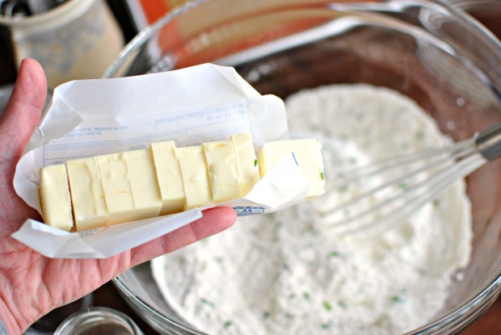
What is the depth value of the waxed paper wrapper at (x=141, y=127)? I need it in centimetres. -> Around 39.9 centimeters.
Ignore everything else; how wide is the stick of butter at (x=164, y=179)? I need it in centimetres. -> Around 3.2 centimeters.
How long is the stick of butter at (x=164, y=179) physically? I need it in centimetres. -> Around 12.5 centimeters.
